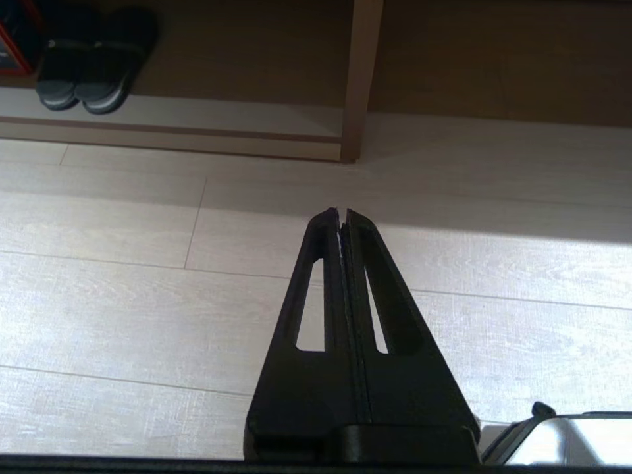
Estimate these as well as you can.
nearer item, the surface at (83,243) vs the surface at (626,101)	The surface at (83,243)
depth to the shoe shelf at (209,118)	80.5 centimeters
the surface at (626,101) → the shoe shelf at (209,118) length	85.5 centimeters
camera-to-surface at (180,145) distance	84.3 centimeters
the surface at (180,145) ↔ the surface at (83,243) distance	26.1 centimeters
